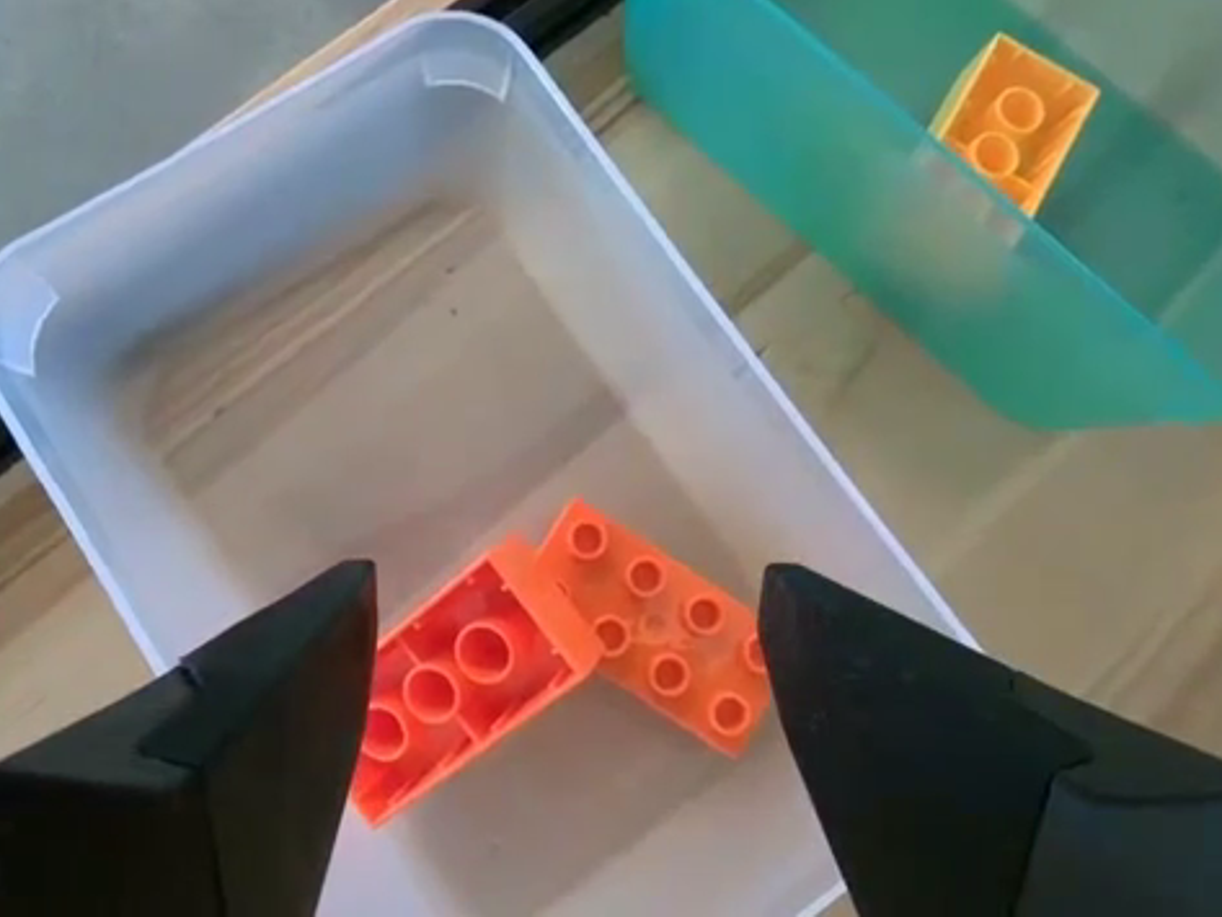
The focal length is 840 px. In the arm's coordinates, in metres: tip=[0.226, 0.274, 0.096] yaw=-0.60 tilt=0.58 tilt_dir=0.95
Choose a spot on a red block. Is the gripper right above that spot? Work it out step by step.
Red block: at (448, 690)
Spot straight below the gripper: (554, 625)
Gap right in the picture ~ -0.021 m
Gap up in the picture ~ -0.013 m
Picture right, in the arm's axes = (cos(yaw), sin(yaw)) = (cos(-0.60), sin(-0.60)) = (0.825, -0.565)
Picture up, in the arm's axes = (-sin(yaw), cos(yaw)) = (0.565, 0.825)
Move = gap right * picture right + gap up * picture up = -0.021 * (0.825, -0.565) + (-0.013) * (0.565, 0.825) = (-0.025, 0.001) m
Target = tip + move = (0.226, 0.274) + (-0.025, 0.001) = (0.201, 0.275) m
Length of the move = sqrt((-0.025)**2 + 0.001**2) = 0.025 m
Lined up (within 0.02 m)? 0.025 >= 0.02, so no
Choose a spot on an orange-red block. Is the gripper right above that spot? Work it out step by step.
Orange-red block: at (670, 628)
Spot straight below the gripper: (554, 625)
Gap right in the picture ~ 0.029 m
Gap up in the picture ~ 0.000 m
Picture right, in the arm's axes = (cos(yaw), sin(yaw)) = (cos(-0.60), sin(-0.60)) = (0.825, -0.565)
Picture up, in the arm's axes = (-sin(yaw), cos(yaw)) = (0.565, 0.825)
Move = gap right * picture right + gap up * picture up = 0.029 * (0.825, -0.565) + 0.000 * (0.565, 0.825) = (0.024, -0.016) m
Target = tip + move = (0.226, 0.274) + (0.024, -0.016) = (0.250, 0.258) m
Length of the move = sqrt(0.024**2 + (-0.016)**2) = 0.029 m
Lined up (within 0.02 m)? 0.029 >= 0.02, so no
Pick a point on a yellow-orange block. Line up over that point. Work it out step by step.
Yellow-orange block: at (1014, 114)
Spot straight below the gripper: (554, 625)
Gap right in the picture ~ 0.130 m
Gap up in the picture ~ 0.138 m
Picture right, in the arm's axes = (cos(yaw), sin(yaw)) = (cos(-0.60), sin(-0.60)) = (0.825, -0.565)
Picture up, in the arm's axes = (-sin(yaw), cos(yaw)) = (0.565, 0.825)
Move = gap right * picture right + gap up * picture up = 0.130 * (0.825, -0.565) + 0.138 * (0.565, 0.825) = (0.185, 0.040) m
Target = tip + move = (0.226, 0.274) + (0.185, 0.040) = (0.411, 0.314) m
Length of the move = sqrt(0.185**2 + 0.040**2) = 0.189 m
Lined up before moving (within 0.02 m)? 0.189 >= 0.02, so no
